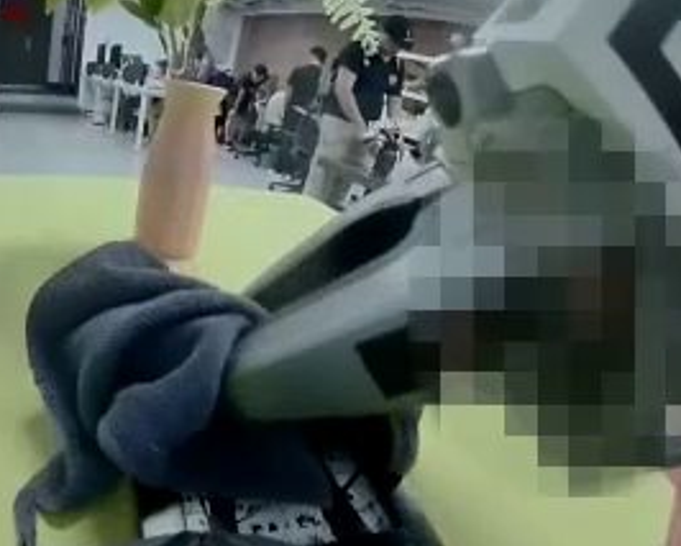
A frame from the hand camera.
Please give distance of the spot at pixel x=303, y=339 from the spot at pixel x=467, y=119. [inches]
3.1 in
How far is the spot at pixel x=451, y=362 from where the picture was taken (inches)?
3.6 in
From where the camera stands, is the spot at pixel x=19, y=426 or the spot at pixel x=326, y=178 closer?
the spot at pixel x=19, y=426
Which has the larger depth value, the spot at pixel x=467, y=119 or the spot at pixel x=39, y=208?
the spot at pixel x=39, y=208
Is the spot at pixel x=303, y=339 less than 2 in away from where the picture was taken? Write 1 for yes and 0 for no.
0
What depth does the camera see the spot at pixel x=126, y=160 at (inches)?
146.8 in
